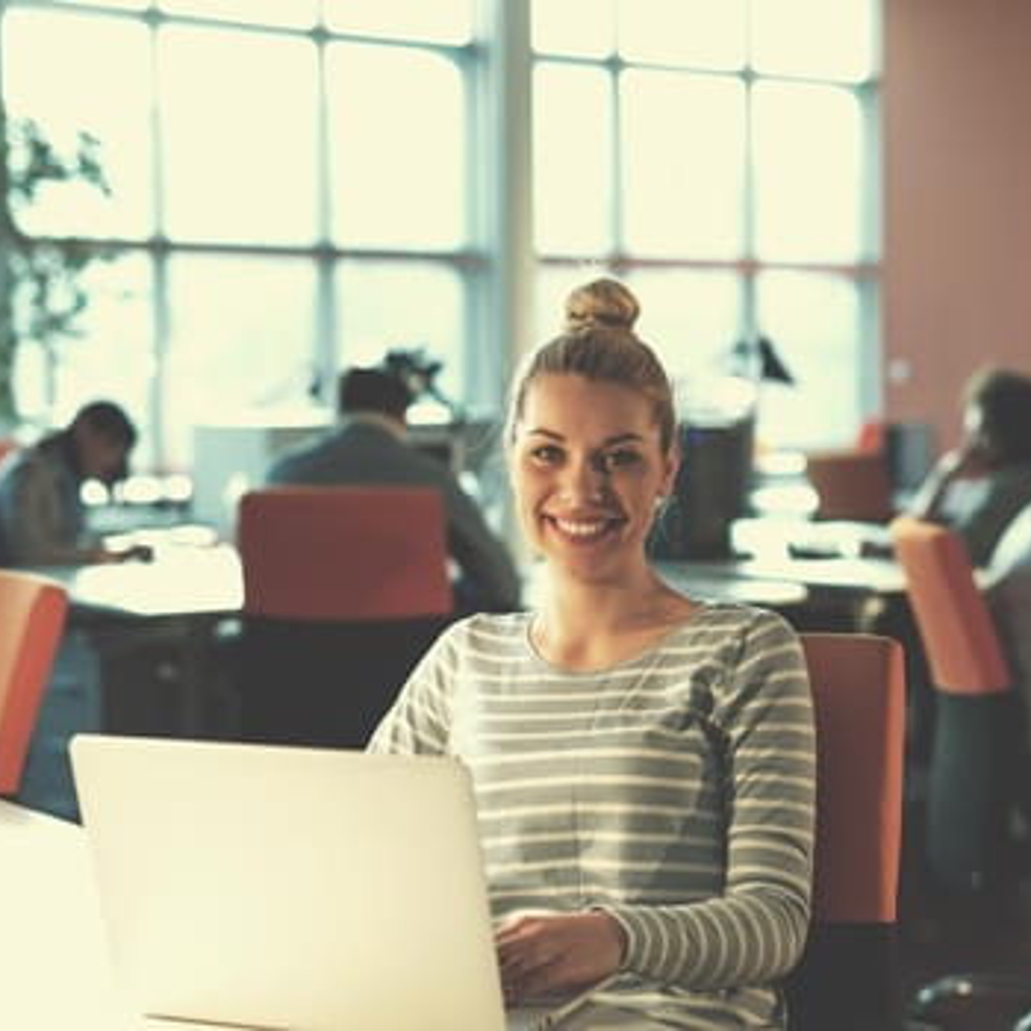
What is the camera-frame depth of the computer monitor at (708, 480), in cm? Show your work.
Edge pixels: (724, 424), (689, 561)
True size across the line of sight ≈ 36.8 cm
Size in the image = sqrt((724 - 689)^2 + (561 - 424)^2) = 141 px
Focal length ≈ 2220 px
Depth = focal length * true size / size in the image = 2220 * 36.8 / 141 = 579.4 cm
